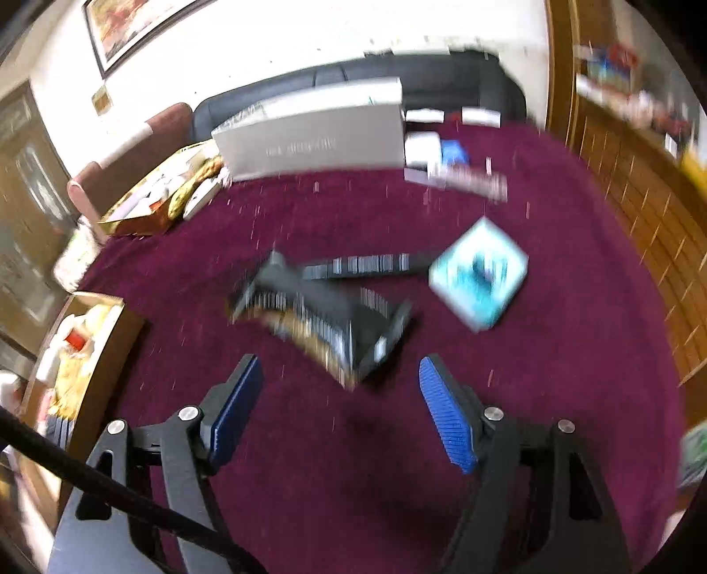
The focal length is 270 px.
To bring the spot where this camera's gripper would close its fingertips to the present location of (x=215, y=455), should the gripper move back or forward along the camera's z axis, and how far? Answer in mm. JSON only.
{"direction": "back", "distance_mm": 69}

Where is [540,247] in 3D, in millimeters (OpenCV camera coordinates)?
(195, -43, 211)

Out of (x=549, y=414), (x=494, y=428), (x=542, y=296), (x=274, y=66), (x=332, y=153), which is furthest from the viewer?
(x=274, y=66)

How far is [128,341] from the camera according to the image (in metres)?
0.226

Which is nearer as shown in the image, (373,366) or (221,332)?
(373,366)

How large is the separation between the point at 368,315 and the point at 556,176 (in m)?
0.350

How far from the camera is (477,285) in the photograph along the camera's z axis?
177 mm

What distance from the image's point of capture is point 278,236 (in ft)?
0.947

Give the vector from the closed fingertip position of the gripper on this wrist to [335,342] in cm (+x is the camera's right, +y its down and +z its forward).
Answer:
(-0.4, -0.3, 4.3)

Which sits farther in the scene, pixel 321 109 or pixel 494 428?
pixel 321 109

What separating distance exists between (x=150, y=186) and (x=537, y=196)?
67.6cm

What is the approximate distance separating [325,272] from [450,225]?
0.439 feet

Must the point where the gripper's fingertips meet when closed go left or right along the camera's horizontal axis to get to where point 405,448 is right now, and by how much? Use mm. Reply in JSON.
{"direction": "right", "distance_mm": 39}

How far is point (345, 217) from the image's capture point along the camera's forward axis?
287 millimetres

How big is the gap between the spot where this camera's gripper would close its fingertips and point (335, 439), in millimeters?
62

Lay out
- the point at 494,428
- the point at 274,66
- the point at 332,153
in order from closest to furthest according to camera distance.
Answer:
1. the point at 494,428
2. the point at 332,153
3. the point at 274,66

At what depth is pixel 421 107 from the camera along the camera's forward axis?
1.044m

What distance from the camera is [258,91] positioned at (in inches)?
43.88

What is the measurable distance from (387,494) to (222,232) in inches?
12.88

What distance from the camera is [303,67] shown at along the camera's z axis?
1.136 m

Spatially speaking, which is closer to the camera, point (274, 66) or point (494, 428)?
point (494, 428)

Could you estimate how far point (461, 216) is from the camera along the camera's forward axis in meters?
0.256

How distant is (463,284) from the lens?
0.591 ft

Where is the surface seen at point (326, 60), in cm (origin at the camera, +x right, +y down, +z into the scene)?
(-7.5, -125.7, 108.9)

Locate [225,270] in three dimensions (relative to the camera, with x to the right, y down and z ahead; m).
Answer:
(-0.122, -0.021, 0.272)

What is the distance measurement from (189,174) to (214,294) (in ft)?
1.097

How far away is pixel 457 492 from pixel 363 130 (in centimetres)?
37.5
